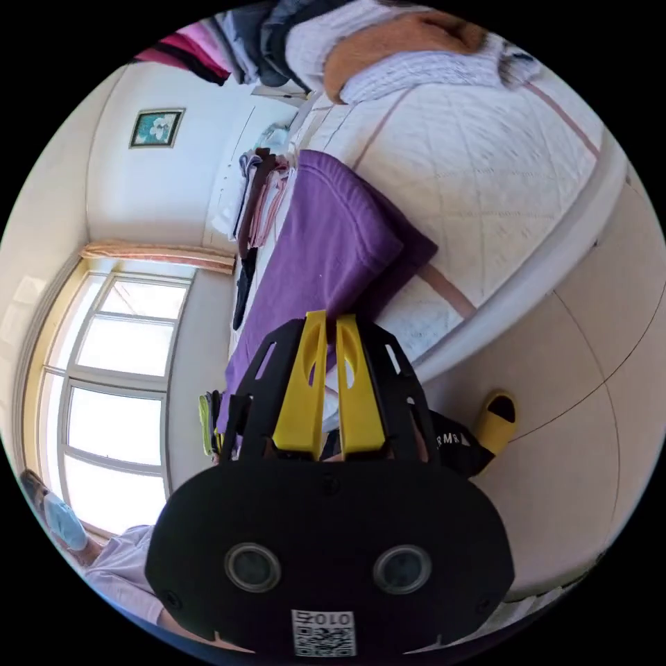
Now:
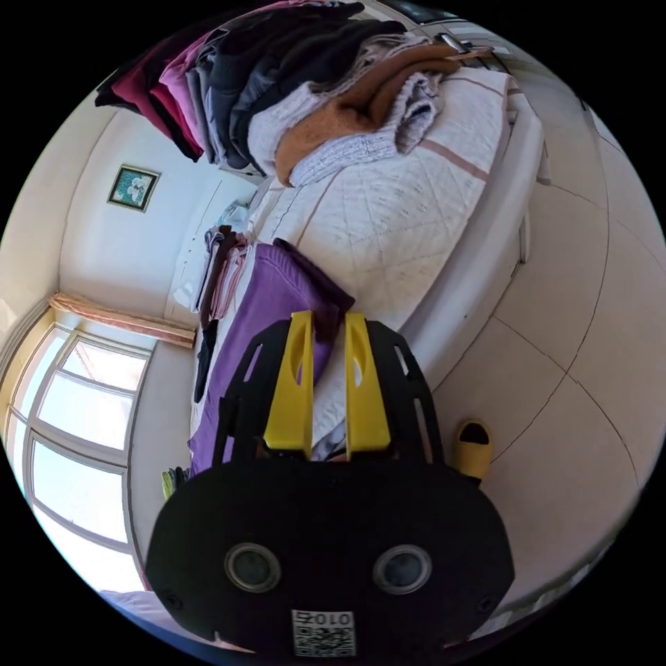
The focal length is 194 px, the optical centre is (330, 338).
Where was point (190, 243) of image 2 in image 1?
[226, 170]
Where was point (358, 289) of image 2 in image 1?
[444, 236]
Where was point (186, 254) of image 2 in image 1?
[222, 182]
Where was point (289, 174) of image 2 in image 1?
[341, 89]
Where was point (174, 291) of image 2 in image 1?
[211, 219]
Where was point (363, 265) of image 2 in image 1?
[452, 206]
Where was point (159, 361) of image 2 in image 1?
[199, 288]
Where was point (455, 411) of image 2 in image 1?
[491, 379]
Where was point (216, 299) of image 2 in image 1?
[255, 226]
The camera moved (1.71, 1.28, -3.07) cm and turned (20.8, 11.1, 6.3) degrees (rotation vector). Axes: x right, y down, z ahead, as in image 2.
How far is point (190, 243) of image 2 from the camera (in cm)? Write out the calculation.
Match in image 1: (226, 170)
Lens distortion: too large to triangulate
Depth by eye ≈ 147.4 cm
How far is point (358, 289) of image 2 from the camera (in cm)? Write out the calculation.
Match in image 1: (444, 236)
Lens distortion: too large to triangulate
Depth by eye ≈ 14.9 cm
